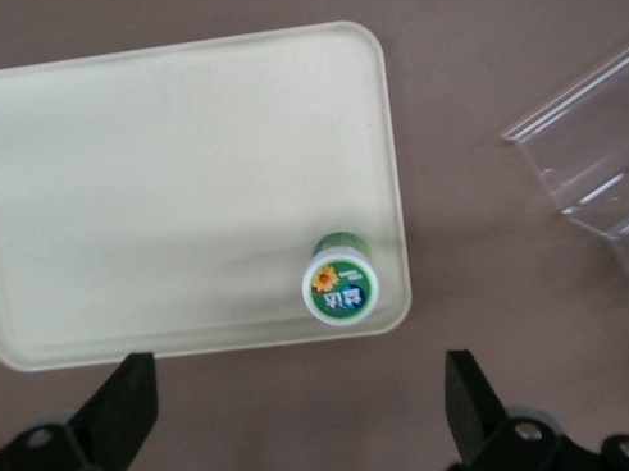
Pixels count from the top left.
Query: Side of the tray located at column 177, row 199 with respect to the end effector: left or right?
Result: From what I can see, left.
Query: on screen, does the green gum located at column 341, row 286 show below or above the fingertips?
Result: The green gum located at column 341, row 286 appears above the fingertips in the photo.
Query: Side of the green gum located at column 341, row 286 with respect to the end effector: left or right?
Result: From what I can see, right.
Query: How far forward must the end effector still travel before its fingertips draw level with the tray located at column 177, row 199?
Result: Roughly 285 mm.
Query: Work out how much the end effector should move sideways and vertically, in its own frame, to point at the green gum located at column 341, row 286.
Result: You'd move 12 mm right and 36 mm down.
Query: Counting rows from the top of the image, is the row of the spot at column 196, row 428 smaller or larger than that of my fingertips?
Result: The row number is larger for the spot at column 196, row 428.
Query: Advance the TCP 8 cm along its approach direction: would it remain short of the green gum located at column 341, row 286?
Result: Yes.
